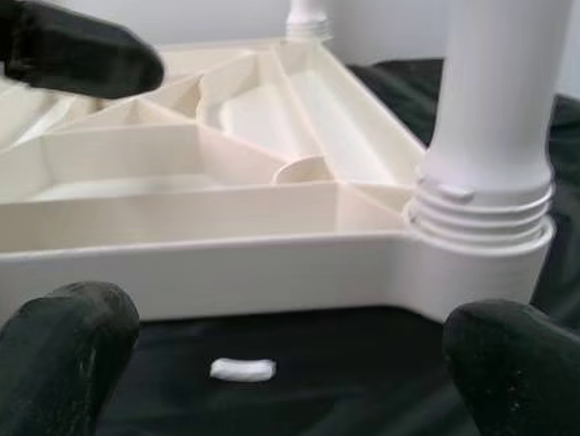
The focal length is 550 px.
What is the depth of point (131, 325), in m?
0.103
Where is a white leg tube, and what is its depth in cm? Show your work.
Location: (486, 186)
Edges: (444, 81), (551, 103)
Size in pixels = √((551 - 444)² + (103 - 81)²) = 109 px
True size ≈ 4.0 cm
Distance from the camera = focal length · true size / size in pixels = 550 · 4.0 / 109 = 20.2 cm
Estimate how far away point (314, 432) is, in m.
0.189
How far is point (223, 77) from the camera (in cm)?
53.7
